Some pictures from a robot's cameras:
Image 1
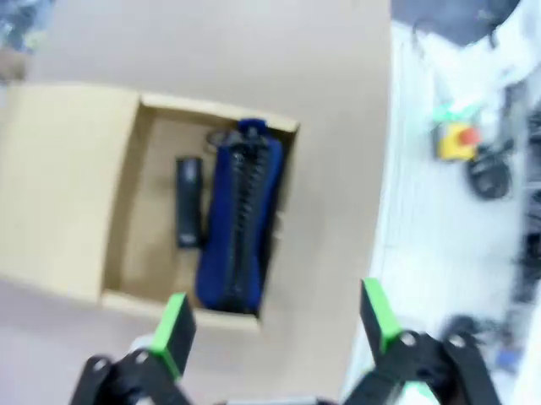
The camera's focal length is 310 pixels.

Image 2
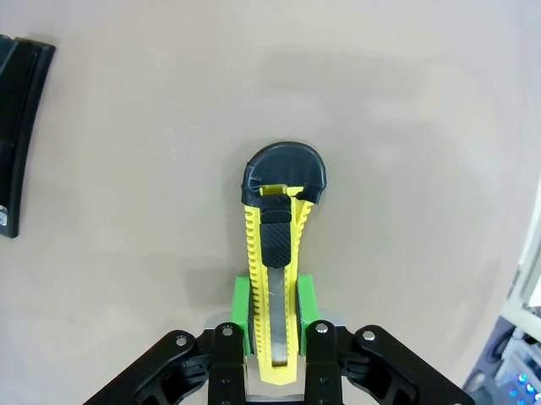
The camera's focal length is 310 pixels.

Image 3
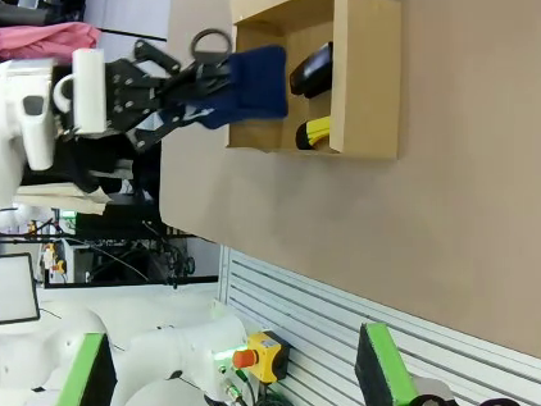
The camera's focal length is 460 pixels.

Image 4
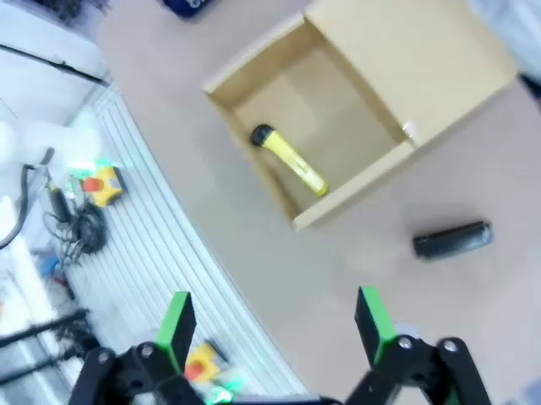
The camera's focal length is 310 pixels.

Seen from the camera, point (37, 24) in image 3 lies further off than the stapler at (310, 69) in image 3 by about 126.7cm.
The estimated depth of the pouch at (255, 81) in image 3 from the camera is 45.8cm.
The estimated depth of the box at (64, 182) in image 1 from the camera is 27.9cm.
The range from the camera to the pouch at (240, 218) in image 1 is 29.6cm.
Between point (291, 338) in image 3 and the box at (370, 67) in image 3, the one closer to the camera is the box at (370, 67) in image 3.
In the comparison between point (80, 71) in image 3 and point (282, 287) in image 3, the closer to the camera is point (80, 71) in image 3.
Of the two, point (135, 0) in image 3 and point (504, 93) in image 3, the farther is point (135, 0) in image 3.
